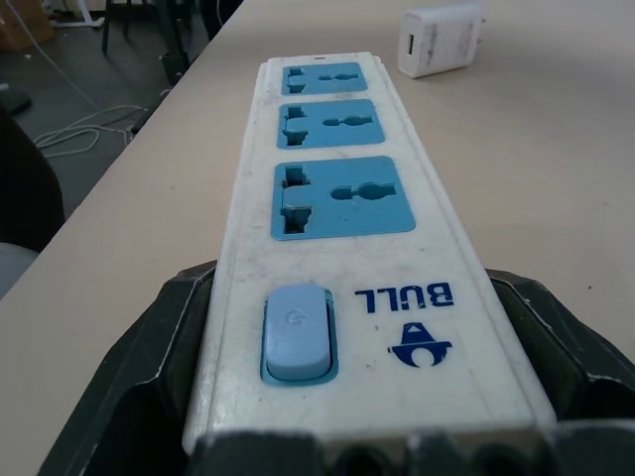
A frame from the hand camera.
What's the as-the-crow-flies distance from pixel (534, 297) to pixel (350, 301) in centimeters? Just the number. 3.4
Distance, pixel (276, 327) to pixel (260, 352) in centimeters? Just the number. 0.5
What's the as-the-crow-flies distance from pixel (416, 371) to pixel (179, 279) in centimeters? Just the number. 4.7
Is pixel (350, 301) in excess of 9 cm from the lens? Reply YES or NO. NO
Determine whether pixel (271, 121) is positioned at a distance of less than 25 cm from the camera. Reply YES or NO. YES
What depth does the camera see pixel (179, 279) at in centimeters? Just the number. 7.6
